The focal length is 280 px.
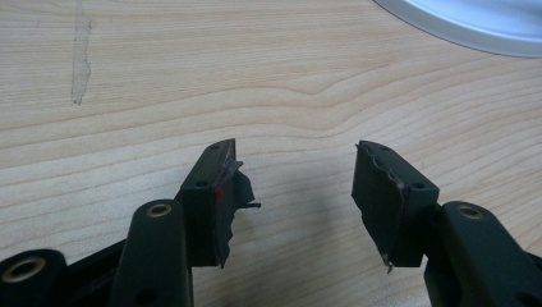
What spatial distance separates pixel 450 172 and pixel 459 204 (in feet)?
0.281

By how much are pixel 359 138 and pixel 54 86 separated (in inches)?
6.52

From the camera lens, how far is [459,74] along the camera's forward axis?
0.183 meters

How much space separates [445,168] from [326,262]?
0.083 m

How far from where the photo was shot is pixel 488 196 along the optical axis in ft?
0.449

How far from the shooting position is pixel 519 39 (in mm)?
190

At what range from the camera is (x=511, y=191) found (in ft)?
0.459

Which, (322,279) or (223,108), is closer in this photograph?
(322,279)

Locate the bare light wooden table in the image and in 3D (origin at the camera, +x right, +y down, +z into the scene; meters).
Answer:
(159, 77), at (-0.064, -0.043, 0.157)

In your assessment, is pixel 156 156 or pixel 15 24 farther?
pixel 15 24

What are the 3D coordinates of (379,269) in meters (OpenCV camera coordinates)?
(0.045, 0.048, 0.114)

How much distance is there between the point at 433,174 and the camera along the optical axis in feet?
0.462

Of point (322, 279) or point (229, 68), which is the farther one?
point (229, 68)

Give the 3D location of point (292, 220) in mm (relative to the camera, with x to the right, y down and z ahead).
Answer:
(9, 29, 121)

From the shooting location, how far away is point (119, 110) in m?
0.143

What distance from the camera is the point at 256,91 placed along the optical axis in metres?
0.158

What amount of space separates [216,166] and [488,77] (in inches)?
7.88

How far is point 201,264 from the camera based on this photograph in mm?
77
